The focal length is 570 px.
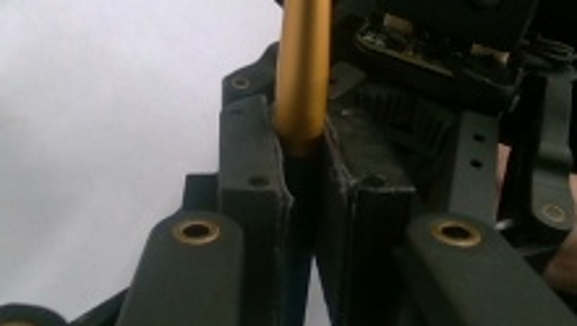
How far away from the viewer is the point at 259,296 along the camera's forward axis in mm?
83

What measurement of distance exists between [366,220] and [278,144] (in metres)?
0.022

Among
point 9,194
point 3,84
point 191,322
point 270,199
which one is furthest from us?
point 3,84

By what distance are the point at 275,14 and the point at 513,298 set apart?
42.7 centimetres

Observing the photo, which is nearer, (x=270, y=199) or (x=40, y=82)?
(x=270, y=199)

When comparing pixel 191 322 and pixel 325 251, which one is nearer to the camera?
pixel 191 322

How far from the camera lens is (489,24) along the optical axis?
5.89 inches

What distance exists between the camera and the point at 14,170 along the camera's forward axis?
0.212 metres

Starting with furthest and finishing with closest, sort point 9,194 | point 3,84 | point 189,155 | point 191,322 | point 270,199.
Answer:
point 189,155 > point 3,84 > point 9,194 > point 270,199 > point 191,322

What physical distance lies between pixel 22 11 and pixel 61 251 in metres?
0.125

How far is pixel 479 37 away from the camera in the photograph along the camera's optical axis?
0.508 feet

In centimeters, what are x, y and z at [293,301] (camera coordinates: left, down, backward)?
(-0.1, 2.4, -10.0)

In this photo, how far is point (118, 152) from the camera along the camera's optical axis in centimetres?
25.9

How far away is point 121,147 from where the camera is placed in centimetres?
26.2

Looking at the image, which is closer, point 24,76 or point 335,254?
point 335,254

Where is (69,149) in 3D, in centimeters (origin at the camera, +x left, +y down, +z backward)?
(9.5, -0.6, -23.8)

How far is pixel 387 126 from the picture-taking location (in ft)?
0.549

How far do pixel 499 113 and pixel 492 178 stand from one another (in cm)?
2.5

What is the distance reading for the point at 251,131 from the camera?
0.098m

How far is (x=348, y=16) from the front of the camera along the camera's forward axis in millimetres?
177

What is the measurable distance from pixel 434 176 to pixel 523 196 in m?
0.021

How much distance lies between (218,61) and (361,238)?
0.299 meters

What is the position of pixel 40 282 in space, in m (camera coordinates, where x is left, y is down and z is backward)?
(0.089, 0.043, -0.197)
